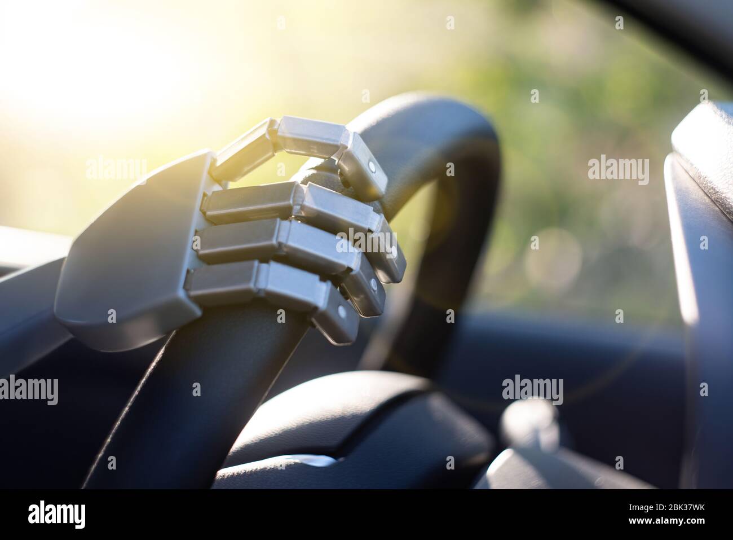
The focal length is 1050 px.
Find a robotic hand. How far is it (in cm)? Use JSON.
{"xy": [237, 243], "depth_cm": 32.9}
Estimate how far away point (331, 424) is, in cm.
40.5
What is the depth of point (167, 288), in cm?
32.5
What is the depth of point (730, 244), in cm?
34.2
